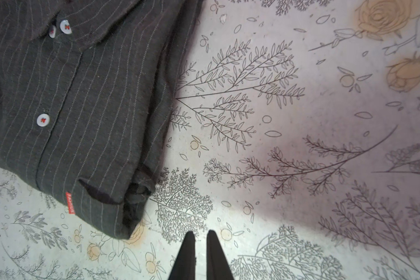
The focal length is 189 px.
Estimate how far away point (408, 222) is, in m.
0.11
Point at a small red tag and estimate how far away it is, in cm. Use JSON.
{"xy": [70, 203], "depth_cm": 17.0}
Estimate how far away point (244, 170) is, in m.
0.15
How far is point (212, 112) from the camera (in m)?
0.16
